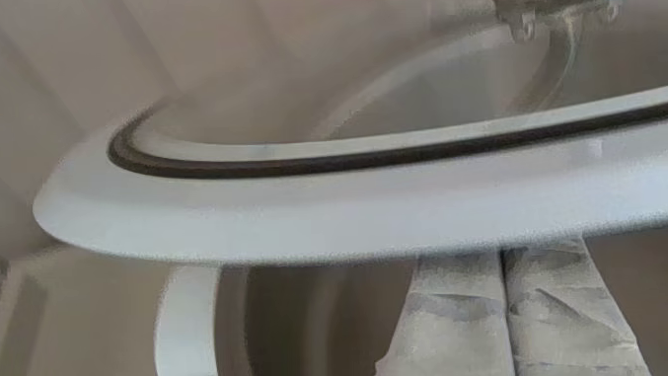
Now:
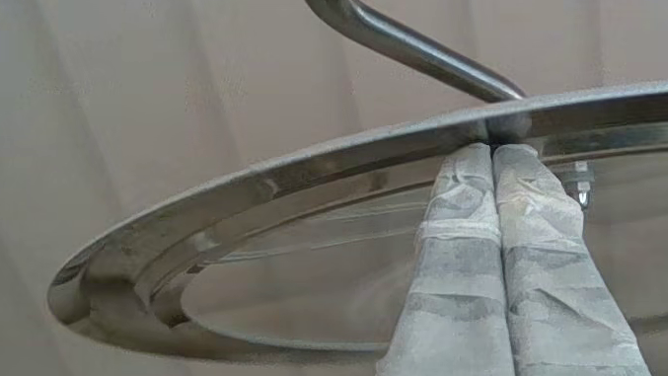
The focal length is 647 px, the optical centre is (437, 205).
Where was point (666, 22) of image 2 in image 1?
out of view
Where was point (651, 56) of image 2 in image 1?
out of view
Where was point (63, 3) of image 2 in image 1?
out of view
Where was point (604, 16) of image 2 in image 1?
out of view
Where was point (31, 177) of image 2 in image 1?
out of view
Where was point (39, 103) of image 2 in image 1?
out of view
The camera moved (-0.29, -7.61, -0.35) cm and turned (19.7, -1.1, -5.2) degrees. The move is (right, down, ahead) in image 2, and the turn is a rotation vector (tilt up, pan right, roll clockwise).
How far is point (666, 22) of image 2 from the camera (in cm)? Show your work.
Same point in image 1: out of view, so can't triangulate
Estimated depth: about 37.4 cm
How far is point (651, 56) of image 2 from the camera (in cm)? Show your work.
Same point in image 1: out of view, so can't triangulate
Estimated depth: about 38.2 cm
